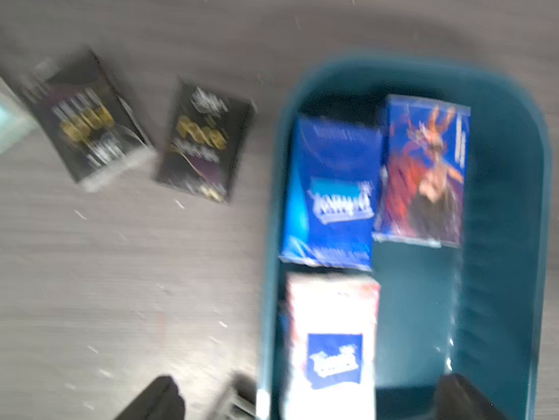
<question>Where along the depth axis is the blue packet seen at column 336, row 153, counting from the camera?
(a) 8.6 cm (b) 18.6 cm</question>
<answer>b</answer>
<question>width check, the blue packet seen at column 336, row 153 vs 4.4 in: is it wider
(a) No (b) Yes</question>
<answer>a</answer>
